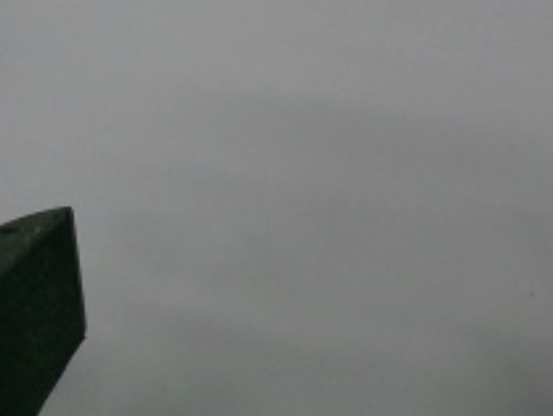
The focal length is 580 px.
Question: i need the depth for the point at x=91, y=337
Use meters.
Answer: approx. 0.116 m

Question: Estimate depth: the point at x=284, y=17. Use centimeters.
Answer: approx. 17.4 cm

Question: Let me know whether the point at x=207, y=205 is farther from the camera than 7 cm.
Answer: yes

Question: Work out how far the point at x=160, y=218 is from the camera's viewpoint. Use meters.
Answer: approx. 0.132 m

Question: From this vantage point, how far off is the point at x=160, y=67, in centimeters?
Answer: approx. 16.2 cm

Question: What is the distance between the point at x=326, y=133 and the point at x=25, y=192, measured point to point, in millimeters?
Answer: approx. 74 mm

